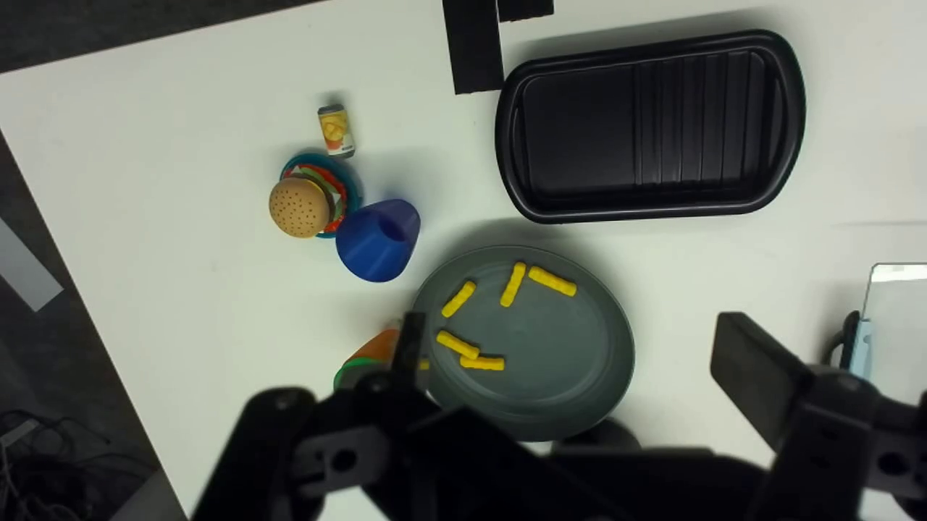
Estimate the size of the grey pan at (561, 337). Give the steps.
Real span ≈ 23.3 cm
Opposite edges: (430, 360), (628, 324)
Apparent span = √((628 - 430)² + (360 - 324)²) = 201 px
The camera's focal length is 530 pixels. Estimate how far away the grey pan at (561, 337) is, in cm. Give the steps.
Depth = focal length · real span / apparent span = 530 · 23.3 / 201 = 61.4 cm
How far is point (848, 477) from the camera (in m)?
0.081
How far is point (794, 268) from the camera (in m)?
0.512
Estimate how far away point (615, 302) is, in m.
0.548
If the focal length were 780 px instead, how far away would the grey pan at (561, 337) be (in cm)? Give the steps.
Depth = focal length · real span / apparent span = 780 · 23.3 / 201 = 90.4 cm
